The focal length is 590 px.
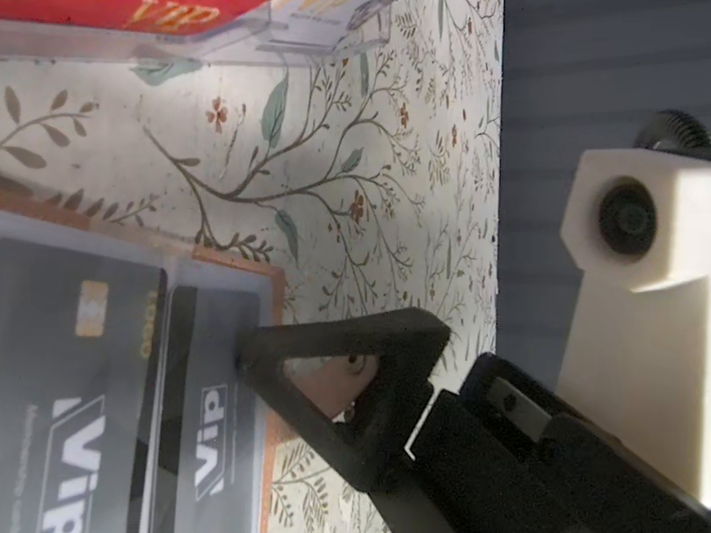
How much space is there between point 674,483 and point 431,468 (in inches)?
2.87

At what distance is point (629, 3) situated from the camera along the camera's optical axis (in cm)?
69.2

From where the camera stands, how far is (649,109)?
27.04 inches

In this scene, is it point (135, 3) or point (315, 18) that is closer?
point (135, 3)

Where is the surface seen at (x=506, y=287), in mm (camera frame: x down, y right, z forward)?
(21, 169, 741)

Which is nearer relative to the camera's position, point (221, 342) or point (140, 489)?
point (140, 489)

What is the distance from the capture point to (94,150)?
13.7 cm

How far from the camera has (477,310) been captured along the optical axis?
59.5cm

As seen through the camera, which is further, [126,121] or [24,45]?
[126,121]

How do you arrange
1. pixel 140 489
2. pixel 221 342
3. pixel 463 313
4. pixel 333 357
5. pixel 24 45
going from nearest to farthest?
pixel 24 45, pixel 140 489, pixel 221 342, pixel 333 357, pixel 463 313

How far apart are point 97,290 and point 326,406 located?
0.379ft

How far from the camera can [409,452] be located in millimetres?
233

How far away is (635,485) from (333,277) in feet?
0.478

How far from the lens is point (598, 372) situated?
19.7 cm

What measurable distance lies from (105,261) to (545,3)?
2.340 feet

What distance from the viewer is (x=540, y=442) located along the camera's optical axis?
18.7 cm

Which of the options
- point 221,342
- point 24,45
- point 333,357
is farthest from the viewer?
point 333,357

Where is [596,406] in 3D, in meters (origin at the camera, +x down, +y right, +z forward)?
(0.039, 0.071, 0.199)

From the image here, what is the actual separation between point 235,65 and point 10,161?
9.3 centimetres

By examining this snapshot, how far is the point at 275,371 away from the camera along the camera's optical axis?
196 millimetres

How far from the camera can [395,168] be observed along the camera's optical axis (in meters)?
0.353

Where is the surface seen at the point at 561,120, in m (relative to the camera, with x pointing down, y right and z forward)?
(-0.158, 0.226, 0.717)
